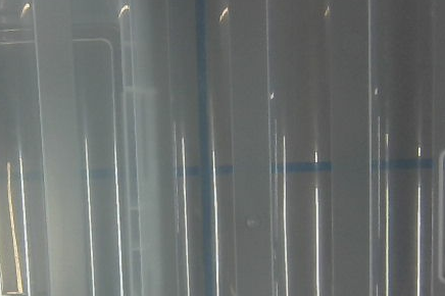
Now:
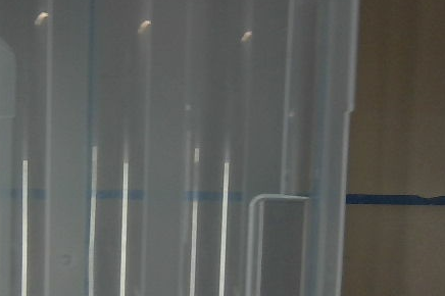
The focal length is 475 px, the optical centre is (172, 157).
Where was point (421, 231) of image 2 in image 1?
out of view
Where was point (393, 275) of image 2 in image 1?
out of view
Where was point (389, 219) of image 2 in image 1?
out of view
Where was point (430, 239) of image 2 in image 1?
out of view
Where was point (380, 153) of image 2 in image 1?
out of view
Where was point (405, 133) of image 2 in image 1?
out of view
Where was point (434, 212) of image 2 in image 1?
out of view
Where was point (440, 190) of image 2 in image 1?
out of view
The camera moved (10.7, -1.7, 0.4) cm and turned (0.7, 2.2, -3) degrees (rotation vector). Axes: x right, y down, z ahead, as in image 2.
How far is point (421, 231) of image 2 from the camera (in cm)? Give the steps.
In image 1: out of view, so can't triangulate
Depth by eye: about 48.3 cm
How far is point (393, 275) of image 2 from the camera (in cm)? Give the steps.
In image 1: out of view, so can't triangulate
Depth by eye: about 48.6 cm
